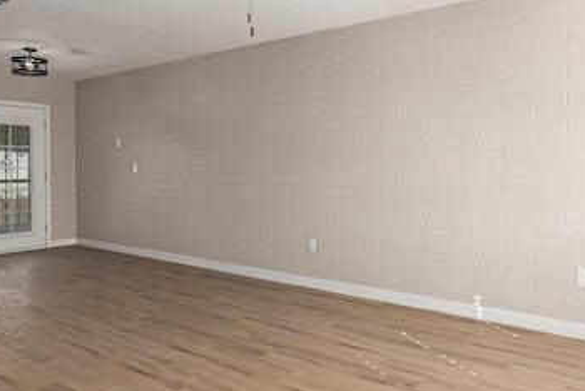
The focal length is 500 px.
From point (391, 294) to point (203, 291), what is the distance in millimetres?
1912

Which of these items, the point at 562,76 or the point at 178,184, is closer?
the point at 562,76

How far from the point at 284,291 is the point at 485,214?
214 cm

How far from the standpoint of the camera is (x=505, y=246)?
161 inches

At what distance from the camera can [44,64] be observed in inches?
241

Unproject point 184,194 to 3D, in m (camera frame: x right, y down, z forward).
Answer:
(-1.41, -0.02, 6.63)

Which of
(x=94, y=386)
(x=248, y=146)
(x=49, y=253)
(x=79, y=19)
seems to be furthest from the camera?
(x=49, y=253)

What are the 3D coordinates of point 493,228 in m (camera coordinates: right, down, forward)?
(1.66, 0.26, 4.14)

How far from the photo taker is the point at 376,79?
15.6ft

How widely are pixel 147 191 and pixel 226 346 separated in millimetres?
3979

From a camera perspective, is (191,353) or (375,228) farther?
(375,228)

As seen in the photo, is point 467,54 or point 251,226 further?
point 251,226

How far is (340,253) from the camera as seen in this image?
5.14m

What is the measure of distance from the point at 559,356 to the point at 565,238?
89 cm

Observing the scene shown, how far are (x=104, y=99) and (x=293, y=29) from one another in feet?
12.9

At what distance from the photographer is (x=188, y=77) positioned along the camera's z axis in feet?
21.4

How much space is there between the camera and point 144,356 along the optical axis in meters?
3.49

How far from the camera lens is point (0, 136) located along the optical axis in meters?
7.40

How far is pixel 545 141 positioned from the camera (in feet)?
12.6

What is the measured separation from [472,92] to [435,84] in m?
0.34

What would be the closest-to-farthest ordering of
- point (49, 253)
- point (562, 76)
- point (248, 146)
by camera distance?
point (562, 76), point (248, 146), point (49, 253)

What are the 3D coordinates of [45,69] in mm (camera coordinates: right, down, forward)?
(-3067, -1579, 6241)

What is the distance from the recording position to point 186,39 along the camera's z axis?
552 cm
